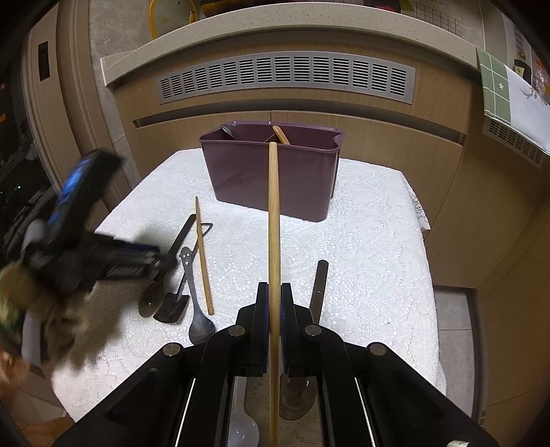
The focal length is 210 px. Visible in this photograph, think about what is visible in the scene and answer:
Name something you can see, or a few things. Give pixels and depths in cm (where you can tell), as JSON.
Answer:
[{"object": "dark spoon", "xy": [318, 285], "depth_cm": 21.3}, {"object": "purple divided utensil bin", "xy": [243, 176], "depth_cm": 27.4}, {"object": "vent grille", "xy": [285, 76], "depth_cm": 33.3}, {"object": "wooden chopstick", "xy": [273, 220]}, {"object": "white plastic spoon", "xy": [242, 426]}, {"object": "small black spatula", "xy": [173, 306], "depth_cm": 20.2}]

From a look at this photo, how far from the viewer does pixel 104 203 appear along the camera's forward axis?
574 millimetres

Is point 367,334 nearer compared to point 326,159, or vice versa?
point 367,334

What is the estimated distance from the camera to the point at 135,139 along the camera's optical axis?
0.526 metres

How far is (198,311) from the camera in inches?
7.84

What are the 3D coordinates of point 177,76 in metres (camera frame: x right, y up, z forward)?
(-0.235, 0.379, 0.365)

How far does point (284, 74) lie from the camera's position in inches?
13.00

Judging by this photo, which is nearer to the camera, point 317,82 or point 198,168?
point 317,82

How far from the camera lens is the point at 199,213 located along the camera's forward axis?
1.018 feet

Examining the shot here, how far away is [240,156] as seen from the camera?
0.827ft

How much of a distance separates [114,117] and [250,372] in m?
0.758

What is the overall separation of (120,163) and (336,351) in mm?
176

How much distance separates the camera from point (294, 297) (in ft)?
0.681

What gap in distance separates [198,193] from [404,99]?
0.434 m

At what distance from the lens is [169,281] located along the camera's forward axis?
225mm

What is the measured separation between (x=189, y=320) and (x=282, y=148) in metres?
0.209

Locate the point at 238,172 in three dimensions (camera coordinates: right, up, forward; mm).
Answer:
(-49, 82, 272)

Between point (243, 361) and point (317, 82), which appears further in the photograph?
point (317, 82)
